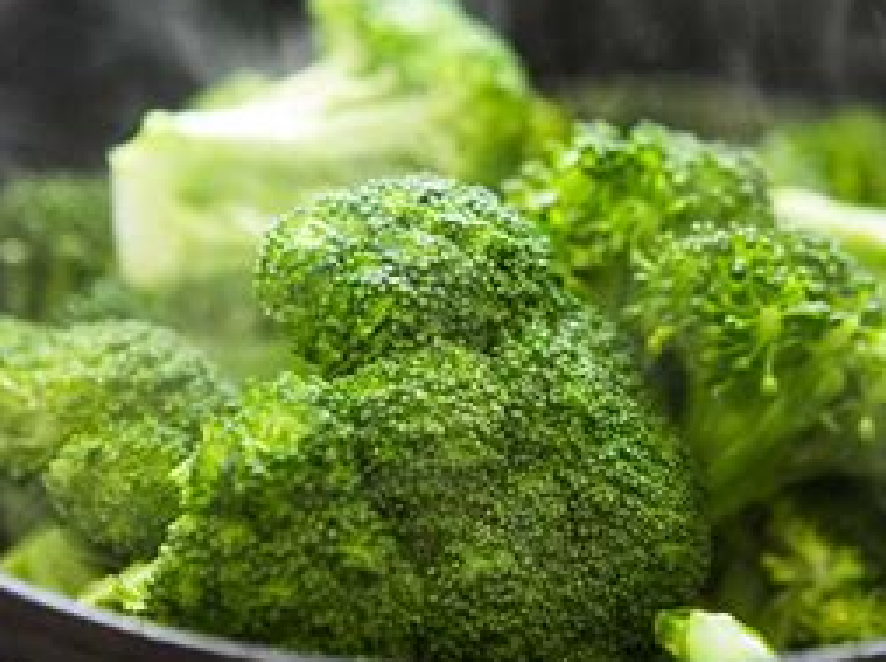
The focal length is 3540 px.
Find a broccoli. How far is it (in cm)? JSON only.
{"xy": [432, 460], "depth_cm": 41.9}
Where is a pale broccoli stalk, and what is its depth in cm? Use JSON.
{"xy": [323, 127], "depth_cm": 49.7}
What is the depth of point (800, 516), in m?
0.464
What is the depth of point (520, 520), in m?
0.422
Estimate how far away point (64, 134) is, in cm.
55.8
